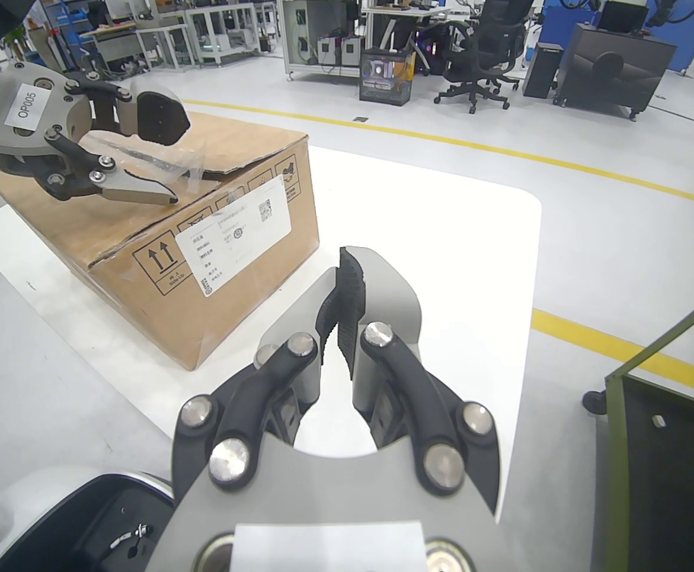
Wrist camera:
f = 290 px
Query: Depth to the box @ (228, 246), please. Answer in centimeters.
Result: I'd estimate 26.9 cm.
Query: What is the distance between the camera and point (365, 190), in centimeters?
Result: Looks like 52.9 cm.
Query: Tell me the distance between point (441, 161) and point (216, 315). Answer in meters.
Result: My estimate is 2.004 m.
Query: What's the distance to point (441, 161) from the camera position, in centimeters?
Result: I'd estimate 192.0 cm.
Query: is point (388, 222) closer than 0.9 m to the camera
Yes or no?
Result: Yes.
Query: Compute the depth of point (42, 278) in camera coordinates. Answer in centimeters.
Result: The camera is 39.6 cm from point (42, 278).
